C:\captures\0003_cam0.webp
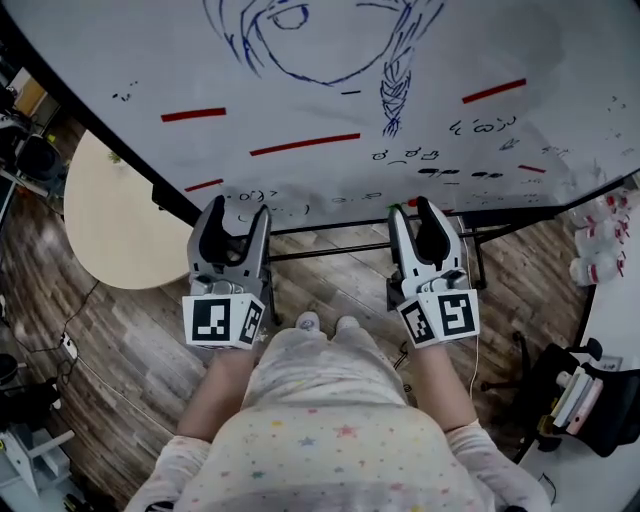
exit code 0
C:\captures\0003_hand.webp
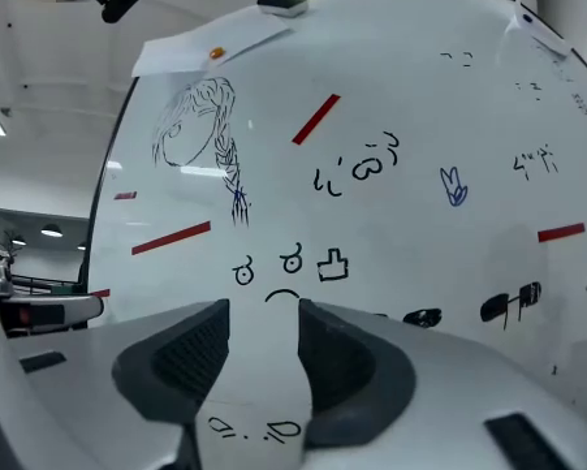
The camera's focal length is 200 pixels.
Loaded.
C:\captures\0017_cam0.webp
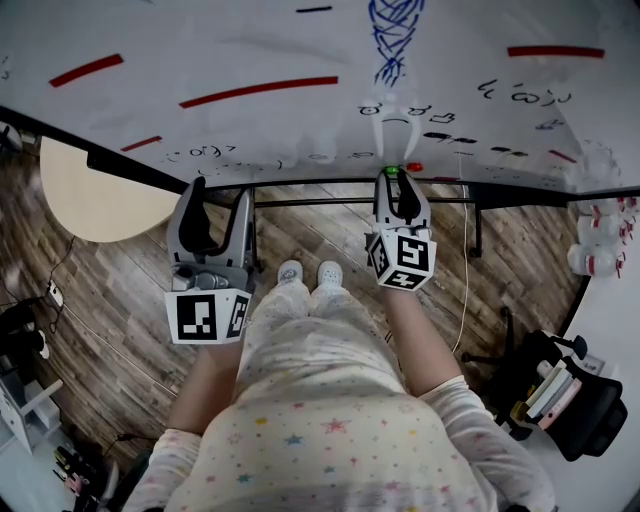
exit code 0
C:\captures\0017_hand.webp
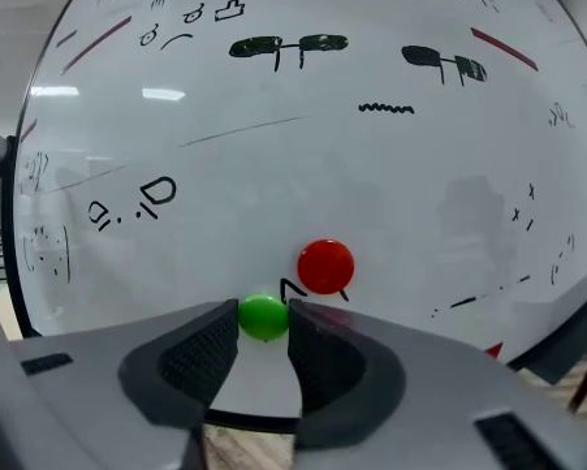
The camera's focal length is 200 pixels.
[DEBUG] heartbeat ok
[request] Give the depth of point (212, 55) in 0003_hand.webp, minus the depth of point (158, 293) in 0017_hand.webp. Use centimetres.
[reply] 13.4cm
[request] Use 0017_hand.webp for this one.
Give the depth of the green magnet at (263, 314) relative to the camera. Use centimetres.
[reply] Roughly 11.3cm
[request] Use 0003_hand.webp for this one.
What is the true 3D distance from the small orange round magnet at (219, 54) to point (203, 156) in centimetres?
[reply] Roughly 23.5cm
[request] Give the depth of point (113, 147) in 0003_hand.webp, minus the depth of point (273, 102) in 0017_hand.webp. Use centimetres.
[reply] 17.1cm
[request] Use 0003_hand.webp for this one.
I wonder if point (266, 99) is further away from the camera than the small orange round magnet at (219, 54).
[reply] No
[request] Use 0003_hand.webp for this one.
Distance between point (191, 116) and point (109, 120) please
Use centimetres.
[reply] Roughly 360.8cm
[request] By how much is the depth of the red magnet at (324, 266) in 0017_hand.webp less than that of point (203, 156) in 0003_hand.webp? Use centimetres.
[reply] 10.6cm
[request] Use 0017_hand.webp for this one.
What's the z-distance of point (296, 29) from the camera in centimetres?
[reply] Roughly 9.1cm
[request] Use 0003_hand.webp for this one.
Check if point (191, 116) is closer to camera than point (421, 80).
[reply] No
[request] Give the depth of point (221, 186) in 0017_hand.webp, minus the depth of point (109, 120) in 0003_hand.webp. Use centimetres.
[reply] -186.3cm
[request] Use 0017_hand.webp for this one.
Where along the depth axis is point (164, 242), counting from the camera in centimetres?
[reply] Roughly 11.0cm
